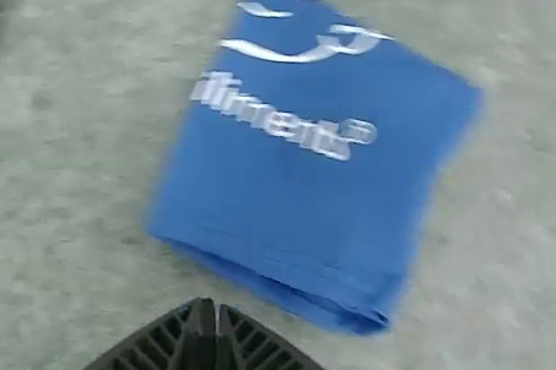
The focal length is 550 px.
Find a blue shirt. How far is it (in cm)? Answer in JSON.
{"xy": [313, 153], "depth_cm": 28.1}
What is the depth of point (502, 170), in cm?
34.2
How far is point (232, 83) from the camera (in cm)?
27.6
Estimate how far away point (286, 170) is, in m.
0.277
